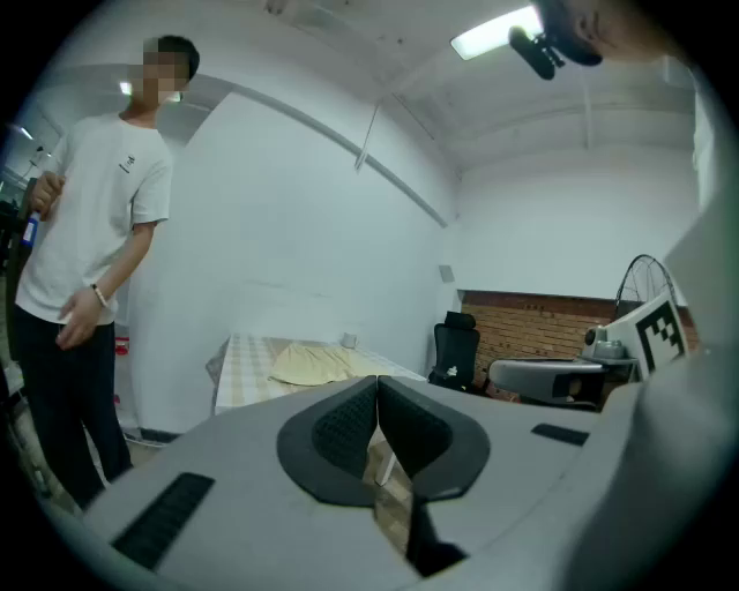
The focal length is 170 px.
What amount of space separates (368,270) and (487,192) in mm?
1861

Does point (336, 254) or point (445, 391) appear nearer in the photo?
point (445, 391)

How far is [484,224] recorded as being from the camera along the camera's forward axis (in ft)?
5.615

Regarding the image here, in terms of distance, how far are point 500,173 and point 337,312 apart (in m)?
2.489

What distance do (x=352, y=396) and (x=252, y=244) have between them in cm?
97.1

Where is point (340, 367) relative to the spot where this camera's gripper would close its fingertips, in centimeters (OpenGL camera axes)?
(-14.0, -25.7, -58.0)

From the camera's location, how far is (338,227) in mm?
1080

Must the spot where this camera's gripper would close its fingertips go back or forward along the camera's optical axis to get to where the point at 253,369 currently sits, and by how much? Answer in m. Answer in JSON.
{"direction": "forward", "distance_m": 0.380}

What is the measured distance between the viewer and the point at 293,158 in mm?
844

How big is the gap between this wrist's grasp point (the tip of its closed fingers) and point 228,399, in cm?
45.4

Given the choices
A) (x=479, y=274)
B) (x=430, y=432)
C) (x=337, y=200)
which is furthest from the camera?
(x=479, y=274)

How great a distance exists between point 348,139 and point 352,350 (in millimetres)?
1441

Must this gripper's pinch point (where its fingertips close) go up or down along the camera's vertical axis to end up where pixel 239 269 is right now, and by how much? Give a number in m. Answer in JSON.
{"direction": "up", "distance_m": 0.175}

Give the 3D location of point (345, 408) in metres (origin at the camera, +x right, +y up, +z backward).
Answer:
(-0.013, -0.057, -0.077)

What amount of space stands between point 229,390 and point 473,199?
266.4 centimetres

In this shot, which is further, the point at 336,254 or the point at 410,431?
the point at 336,254

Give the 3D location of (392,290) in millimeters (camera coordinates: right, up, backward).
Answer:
(167, 28, -1418)

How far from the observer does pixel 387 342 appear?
1423mm

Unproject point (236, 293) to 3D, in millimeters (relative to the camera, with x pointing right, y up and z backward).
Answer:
(-680, -1, -747)

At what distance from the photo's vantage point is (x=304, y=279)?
0.971m

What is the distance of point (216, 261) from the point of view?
676 millimetres

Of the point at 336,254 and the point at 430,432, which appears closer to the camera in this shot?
the point at 430,432

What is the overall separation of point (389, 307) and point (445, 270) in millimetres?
872

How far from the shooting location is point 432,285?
1798 millimetres

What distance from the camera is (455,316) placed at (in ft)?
5.624

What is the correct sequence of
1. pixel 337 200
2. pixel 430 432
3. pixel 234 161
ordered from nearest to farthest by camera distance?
pixel 430 432
pixel 234 161
pixel 337 200

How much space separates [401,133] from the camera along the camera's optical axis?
51.14 inches
